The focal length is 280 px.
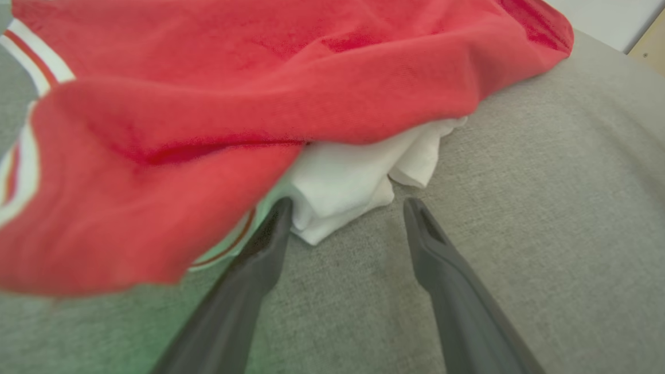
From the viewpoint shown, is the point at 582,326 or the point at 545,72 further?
the point at 545,72

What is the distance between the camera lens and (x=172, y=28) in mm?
122

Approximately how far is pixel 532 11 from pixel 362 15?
0.232m

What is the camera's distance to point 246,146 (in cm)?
7.8

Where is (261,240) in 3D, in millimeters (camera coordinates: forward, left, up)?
(83, 21, -16)

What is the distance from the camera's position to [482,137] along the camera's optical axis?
155 mm

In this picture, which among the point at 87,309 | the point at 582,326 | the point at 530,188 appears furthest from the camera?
the point at 530,188

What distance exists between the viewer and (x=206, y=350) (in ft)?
0.187

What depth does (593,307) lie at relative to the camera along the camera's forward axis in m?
0.108

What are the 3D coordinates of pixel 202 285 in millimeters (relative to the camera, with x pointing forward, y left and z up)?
(88, 41, -32)

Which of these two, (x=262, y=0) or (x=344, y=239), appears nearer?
(x=344, y=239)

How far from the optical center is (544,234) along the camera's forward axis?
0.124 meters

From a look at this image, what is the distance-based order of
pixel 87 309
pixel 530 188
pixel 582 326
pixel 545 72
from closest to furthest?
pixel 87 309, pixel 582 326, pixel 530 188, pixel 545 72

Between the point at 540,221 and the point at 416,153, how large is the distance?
0.238ft

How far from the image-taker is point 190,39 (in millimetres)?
122

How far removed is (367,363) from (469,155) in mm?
114

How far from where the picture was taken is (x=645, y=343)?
0.339ft

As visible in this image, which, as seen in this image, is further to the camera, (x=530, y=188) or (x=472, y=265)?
(x=530, y=188)

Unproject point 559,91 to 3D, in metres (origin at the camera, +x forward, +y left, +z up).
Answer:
(0.205, -0.177, 0.075)

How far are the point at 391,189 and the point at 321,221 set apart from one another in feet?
0.120

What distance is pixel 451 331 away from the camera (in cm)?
6.4

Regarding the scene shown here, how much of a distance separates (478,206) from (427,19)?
0.361 ft

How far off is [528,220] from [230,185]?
134 millimetres
